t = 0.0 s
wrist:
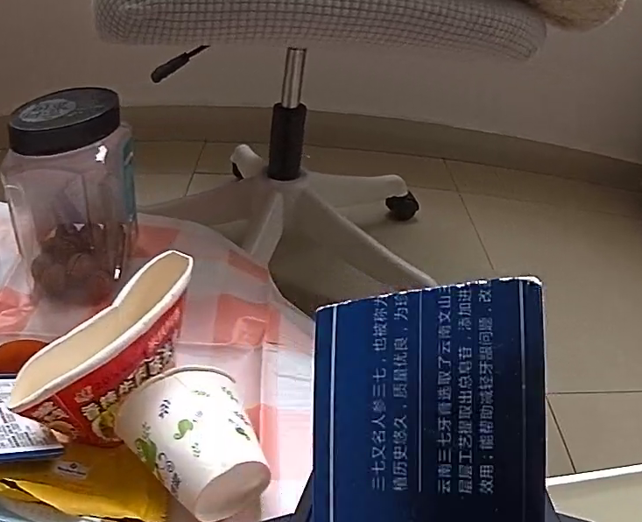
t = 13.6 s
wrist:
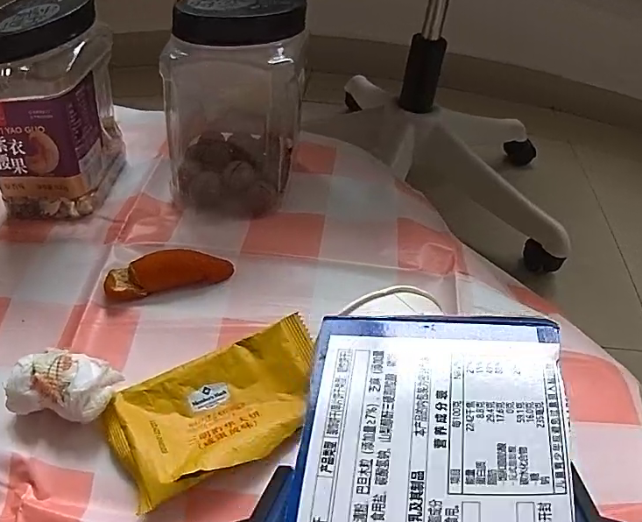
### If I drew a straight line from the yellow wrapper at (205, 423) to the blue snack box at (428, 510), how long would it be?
20.9 centimeters

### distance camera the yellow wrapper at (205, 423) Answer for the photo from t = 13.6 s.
27.9 centimeters

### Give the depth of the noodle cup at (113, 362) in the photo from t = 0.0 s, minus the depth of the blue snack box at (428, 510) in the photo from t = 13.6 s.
19.6 centimeters

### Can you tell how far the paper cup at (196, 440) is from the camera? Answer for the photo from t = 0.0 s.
28.1 centimeters

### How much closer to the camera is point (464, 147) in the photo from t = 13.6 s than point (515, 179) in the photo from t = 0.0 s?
54.8 centimeters

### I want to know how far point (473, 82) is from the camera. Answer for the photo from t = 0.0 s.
124.0 centimeters

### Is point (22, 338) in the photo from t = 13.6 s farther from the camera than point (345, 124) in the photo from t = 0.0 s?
nope

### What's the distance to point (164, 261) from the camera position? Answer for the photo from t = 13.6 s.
34.9 centimeters

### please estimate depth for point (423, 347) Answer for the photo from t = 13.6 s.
11.6 centimeters

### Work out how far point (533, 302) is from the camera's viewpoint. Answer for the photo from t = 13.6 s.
40.3 centimeters

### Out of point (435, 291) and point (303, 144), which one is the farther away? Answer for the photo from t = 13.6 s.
point (303, 144)

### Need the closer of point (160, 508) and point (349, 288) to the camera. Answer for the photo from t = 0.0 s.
point (160, 508)

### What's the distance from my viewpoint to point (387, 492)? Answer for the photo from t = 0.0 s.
8.8 centimeters

